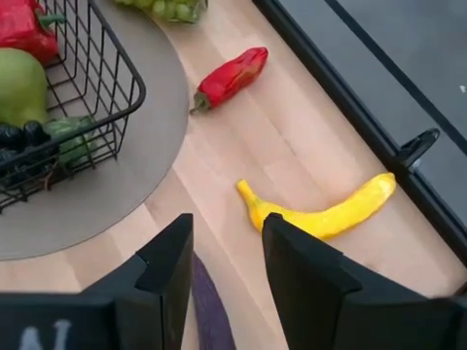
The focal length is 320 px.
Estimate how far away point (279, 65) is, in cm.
44.5
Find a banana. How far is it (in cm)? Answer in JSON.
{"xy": [321, 214], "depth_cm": 34.5}
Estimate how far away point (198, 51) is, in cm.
43.3
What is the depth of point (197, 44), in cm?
43.7
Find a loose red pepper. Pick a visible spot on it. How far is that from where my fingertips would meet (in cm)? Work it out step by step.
Where the fingertips would meet: pixel (228, 228), depth ≈ 10.9 cm
Loose red pepper: pixel (227, 79), depth ≈ 39.0 cm
Ahead = object depth − fingertip depth = 39.0 − 10.9 = 28.1 cm
Right of the fingertips ≈ 2.5 cm
Down from the fingertips ≈ -13.7 cm
Distance = √(ahead² + right² + down²) = √(28.1² + 2.5² + (-13.7)²) = 31.4 cm
